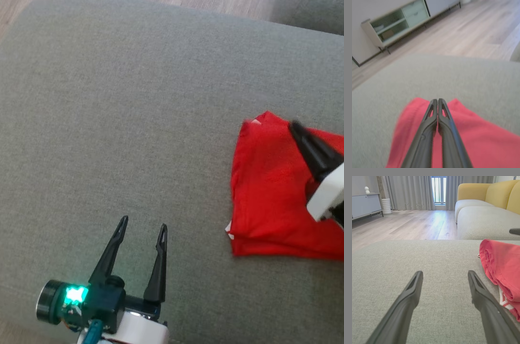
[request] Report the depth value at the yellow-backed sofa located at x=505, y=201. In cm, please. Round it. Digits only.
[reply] 143
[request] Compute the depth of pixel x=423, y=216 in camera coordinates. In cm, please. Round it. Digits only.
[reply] 270
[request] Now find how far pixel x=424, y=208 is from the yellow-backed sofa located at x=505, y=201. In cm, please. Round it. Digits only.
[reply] 266
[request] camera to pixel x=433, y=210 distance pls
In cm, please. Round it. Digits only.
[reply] 355
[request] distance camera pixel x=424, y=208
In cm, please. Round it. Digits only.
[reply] 362
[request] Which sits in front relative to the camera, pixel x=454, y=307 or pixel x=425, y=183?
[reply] pixel x=454, y=307
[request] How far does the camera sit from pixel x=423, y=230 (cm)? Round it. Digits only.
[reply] 181
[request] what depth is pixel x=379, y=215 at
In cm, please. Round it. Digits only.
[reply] 300
